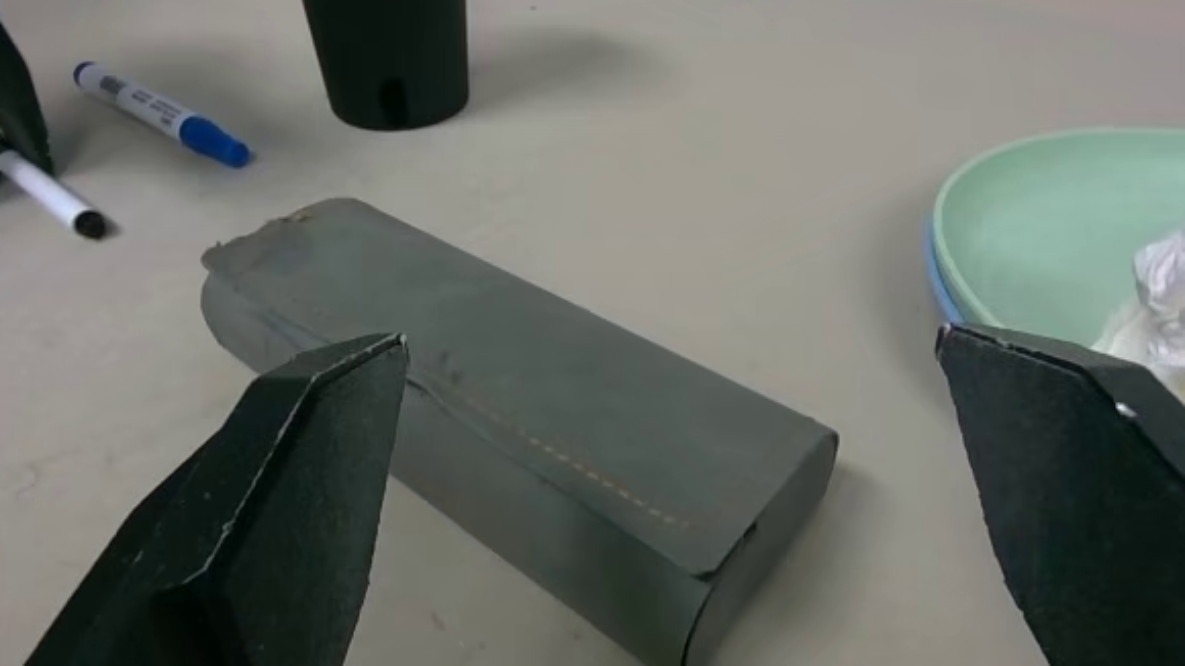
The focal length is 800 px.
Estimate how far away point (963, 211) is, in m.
0.22
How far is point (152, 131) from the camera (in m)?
0.33
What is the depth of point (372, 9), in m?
0.29
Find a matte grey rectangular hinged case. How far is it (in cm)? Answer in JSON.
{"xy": [530, 417], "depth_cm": 15.4}
